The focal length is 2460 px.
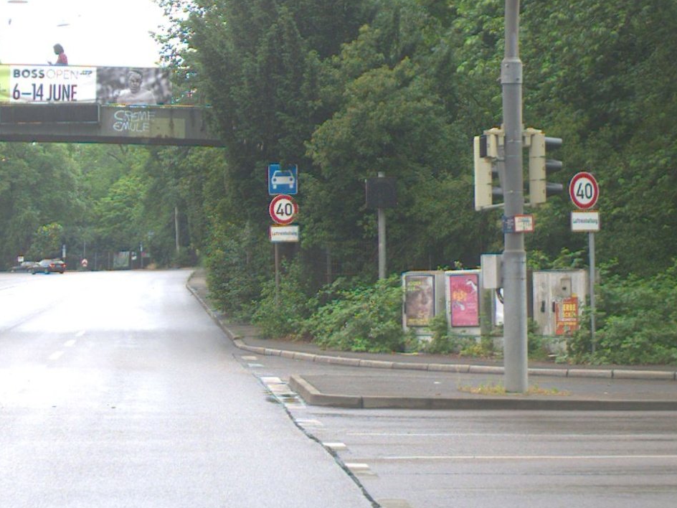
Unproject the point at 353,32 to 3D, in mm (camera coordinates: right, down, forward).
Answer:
(293, -4491, 50305)

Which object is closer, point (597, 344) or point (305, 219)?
point (597, 344)

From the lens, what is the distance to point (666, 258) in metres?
43.6

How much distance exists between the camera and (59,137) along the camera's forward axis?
205ft

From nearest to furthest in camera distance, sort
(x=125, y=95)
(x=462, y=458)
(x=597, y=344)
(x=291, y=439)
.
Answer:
(x=462, y=458) < (x=291, y=439) < (x=597, y=344) < (x=125, y=95)

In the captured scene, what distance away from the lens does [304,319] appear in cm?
4809

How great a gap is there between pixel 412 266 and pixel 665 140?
6927 mm

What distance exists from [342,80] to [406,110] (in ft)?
9.53

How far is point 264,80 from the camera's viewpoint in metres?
49.9

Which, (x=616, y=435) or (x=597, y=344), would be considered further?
(x=597, y=344)

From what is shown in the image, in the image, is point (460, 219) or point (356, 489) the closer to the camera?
point (356, 489)

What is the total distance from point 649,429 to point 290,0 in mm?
25169

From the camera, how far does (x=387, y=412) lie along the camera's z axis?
86.8ft

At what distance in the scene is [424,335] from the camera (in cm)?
4284

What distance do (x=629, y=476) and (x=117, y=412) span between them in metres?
8.21

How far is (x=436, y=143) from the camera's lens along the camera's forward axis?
4850 cm

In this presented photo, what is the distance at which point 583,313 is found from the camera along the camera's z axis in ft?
133

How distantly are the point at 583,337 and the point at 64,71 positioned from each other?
919 inches

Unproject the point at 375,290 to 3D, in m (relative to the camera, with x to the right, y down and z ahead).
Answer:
(0.66, 0.66, 44.35)

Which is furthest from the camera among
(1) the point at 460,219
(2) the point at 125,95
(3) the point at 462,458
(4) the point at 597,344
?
(2) the point at 125,95

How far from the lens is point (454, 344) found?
4212 centimetres

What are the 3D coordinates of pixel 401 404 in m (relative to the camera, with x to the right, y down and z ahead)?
(0.70, 1.66, 27.33)

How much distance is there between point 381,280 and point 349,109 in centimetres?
365
